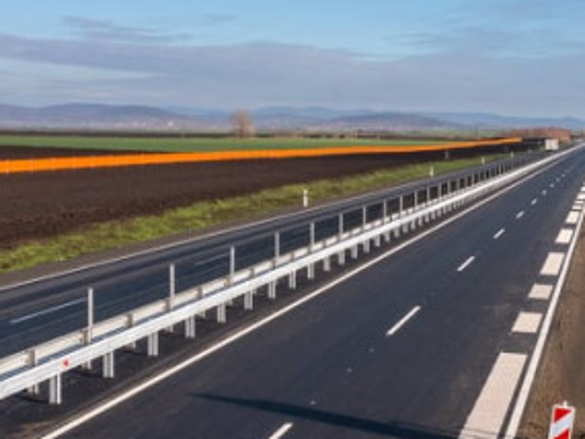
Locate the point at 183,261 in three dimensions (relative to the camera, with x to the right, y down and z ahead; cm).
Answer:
(-322, 125, 2746)

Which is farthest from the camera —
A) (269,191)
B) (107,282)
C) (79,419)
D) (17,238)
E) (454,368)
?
(269,191)

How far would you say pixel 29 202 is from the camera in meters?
45.2

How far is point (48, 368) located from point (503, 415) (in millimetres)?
6370

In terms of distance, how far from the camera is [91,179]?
201 ft

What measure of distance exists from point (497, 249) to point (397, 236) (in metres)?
5.15

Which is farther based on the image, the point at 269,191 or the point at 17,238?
the point at 269,191

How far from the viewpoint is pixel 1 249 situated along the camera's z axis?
3010 centimetres

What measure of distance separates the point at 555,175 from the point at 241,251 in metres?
50.5

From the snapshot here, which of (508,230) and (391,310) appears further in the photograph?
(508,230)

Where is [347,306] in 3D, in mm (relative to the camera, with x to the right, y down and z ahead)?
(1287, 1991, 20486)

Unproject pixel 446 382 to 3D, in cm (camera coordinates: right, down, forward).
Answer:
(247, 261, 1424)

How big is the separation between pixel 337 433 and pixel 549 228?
25616mm

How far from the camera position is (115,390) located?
14.1 m

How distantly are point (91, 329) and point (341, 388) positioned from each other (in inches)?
154

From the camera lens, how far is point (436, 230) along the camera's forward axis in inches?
1422

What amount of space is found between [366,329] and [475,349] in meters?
2.58

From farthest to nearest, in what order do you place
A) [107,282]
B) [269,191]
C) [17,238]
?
[269,191]
[17,238]
[107,282]

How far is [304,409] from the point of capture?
13.0 meters

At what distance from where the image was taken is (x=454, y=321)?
737 inches

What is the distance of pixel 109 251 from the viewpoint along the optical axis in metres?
30.9

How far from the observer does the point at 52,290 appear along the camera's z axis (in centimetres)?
2293

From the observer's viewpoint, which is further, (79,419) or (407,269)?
(407,269)
